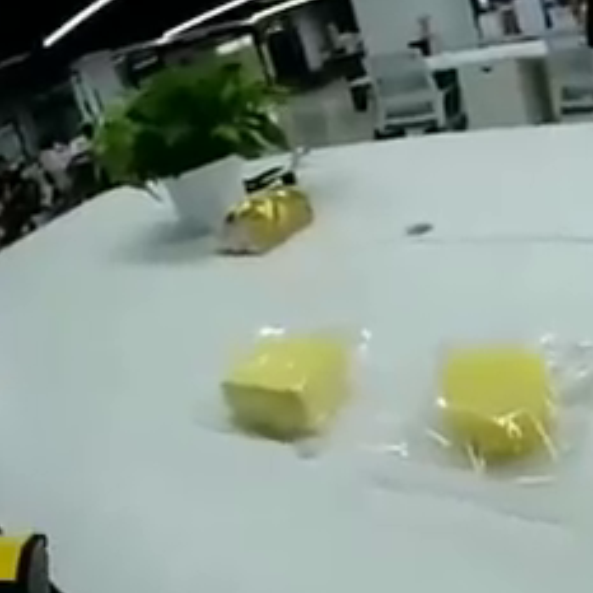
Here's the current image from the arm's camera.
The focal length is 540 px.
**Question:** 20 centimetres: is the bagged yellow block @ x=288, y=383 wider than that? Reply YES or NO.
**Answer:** NO

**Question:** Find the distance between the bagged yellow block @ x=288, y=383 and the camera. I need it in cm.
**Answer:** 40.8 centimetres

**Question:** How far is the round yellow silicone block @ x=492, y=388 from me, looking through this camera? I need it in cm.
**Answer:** 33.9 centimetres

